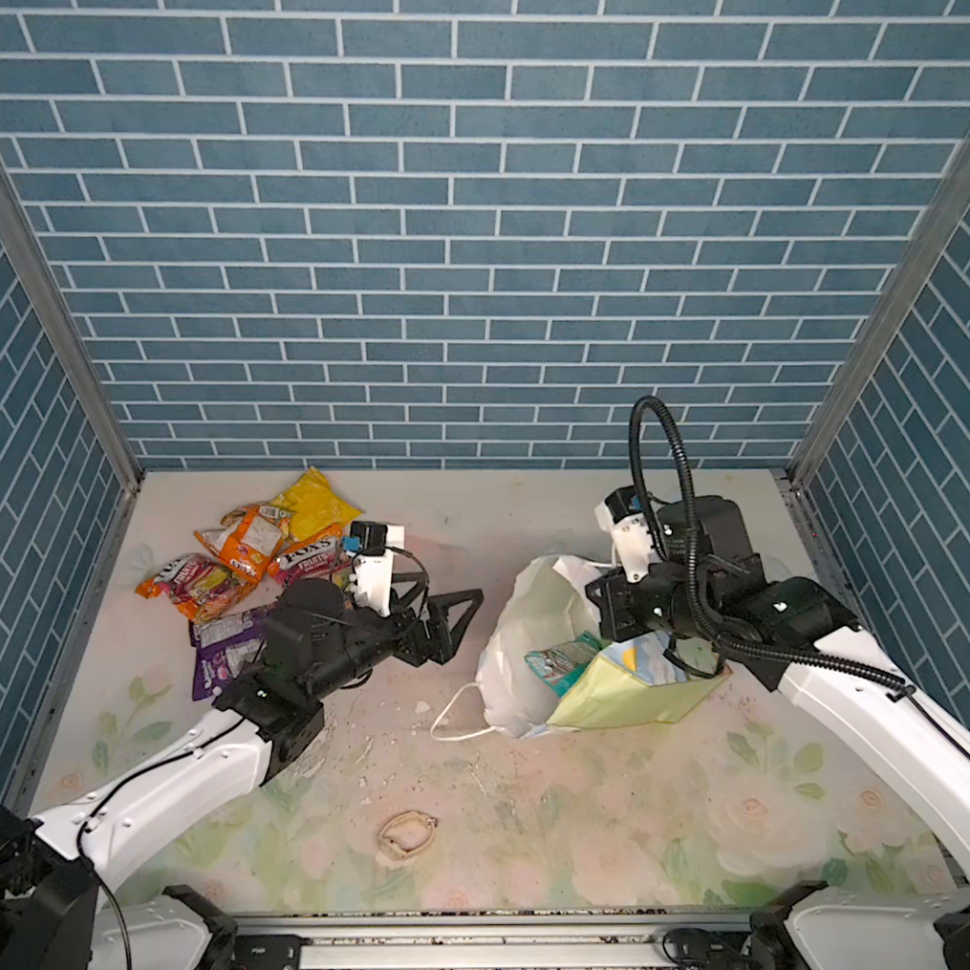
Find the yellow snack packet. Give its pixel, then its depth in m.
(315, 506), 1.157 m
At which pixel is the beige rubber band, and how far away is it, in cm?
(392, 851), 82.0 cm
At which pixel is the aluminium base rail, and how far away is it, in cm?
(398, 964), 76.9 cm
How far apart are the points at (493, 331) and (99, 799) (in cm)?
82.4
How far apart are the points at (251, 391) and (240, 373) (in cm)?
3.3
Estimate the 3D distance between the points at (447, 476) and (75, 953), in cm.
94.1
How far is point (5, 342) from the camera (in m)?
0.94
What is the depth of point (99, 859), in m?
0.44
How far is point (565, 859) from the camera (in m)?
0.83
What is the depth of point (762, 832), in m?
0.86
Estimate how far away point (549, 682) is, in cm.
91.0
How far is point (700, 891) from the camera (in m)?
0.81
